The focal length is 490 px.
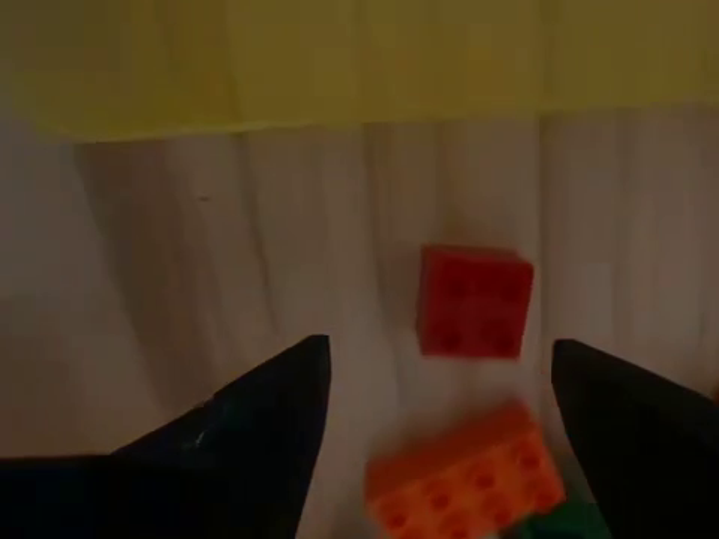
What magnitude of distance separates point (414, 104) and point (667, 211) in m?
0.095

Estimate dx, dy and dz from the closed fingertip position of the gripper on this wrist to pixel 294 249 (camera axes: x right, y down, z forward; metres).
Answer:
(-0.041, -0.026, 0.055)

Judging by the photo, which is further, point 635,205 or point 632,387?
point 635,205

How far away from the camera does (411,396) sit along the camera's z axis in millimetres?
176

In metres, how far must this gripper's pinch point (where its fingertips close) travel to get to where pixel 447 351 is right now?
0.045

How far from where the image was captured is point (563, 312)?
168mm

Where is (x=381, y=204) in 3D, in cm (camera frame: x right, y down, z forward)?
(0.7, -2.1, 15.9)

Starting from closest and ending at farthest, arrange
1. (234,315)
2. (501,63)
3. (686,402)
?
1. (686,402)
2. (501,63)
3. (234,315)

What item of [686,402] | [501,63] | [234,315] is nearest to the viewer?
[686,402]

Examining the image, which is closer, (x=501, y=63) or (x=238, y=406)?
(x=238, y=406)

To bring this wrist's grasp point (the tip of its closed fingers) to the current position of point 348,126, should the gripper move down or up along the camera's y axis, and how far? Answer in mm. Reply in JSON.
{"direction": "up", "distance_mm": 64}

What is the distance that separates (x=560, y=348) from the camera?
0.329 feet

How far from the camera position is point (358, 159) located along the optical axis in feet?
0.512

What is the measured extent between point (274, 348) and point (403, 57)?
0.340 ft

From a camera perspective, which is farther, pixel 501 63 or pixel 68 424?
pixel 68 424

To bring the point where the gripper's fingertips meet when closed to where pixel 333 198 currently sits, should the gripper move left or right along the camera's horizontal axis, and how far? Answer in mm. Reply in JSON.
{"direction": "left", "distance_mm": 28}

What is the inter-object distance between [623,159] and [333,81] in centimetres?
9.8

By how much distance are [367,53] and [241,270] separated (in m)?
0.079

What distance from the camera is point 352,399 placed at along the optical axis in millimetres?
176

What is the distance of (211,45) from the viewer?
14.8cm

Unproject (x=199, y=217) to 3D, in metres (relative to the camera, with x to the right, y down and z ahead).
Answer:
(-0.050, -0.016, 0.161)

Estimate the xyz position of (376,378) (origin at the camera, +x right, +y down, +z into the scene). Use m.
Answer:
(0.007, 0.039, 0.174)

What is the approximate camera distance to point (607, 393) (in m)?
0.080

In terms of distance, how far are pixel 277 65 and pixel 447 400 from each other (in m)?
0.126

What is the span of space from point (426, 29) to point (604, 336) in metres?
0.121

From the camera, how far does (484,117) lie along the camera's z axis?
0.500 feet

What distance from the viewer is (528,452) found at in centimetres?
16.2
